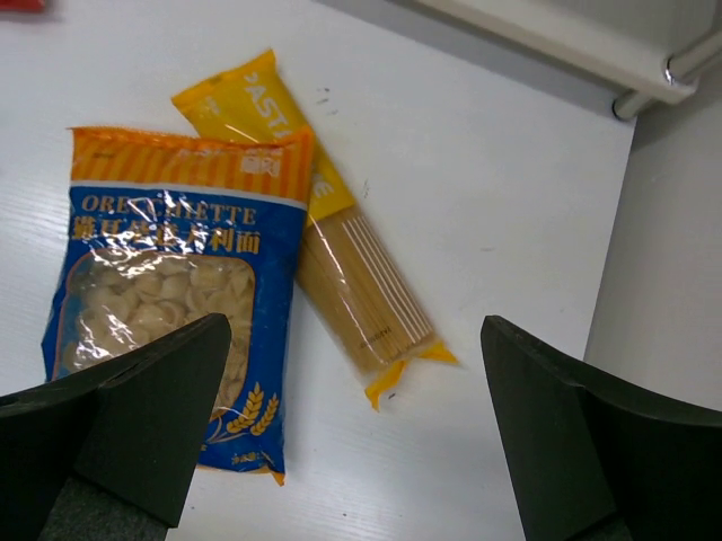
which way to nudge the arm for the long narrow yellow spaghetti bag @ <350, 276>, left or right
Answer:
Left
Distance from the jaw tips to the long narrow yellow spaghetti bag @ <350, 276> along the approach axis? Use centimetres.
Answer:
13.1cm
